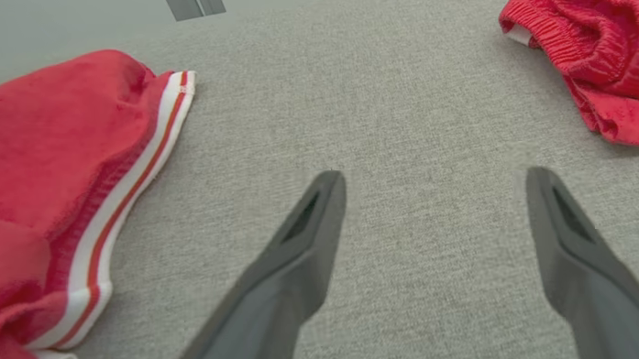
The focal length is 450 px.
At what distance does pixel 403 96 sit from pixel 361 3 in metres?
0.152

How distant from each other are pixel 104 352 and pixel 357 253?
0.096 meters

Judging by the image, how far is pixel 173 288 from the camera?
0.634 ft

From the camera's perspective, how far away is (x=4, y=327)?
159 millimetres

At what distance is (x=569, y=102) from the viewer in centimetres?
21.3

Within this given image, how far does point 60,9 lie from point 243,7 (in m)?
0.253

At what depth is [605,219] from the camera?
16.4 centimetres

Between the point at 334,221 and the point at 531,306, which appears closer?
the point at 334,221

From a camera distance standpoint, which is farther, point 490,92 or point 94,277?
point 490,92

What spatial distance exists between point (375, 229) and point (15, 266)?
0.122m

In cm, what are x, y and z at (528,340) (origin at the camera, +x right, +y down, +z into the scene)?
(6.9, 5.5, 14.4)

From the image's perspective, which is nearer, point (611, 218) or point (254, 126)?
point (611, 218)

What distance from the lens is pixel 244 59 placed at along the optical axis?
0.315 metres

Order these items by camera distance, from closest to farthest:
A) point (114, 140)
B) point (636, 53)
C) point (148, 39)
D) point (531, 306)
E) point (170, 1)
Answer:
point (531, 306) < point (636, 53) < point (114, 140) < point (148, 39) < point (170, 1)

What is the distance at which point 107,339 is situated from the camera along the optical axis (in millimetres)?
185

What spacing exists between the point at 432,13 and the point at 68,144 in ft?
0.775

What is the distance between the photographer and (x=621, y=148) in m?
0.185

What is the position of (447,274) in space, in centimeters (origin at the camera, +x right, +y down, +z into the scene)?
(4.8, 3.6, 16.7)

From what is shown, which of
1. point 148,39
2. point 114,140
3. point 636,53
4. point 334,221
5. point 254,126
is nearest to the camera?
point 334,221

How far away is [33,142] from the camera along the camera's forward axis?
0.761ft

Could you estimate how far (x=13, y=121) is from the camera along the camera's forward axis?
23.5cm

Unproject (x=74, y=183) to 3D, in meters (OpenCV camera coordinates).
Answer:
(-0.098, 0.001, 0.207)

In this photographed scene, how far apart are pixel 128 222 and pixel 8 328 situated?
6.9 centimetres
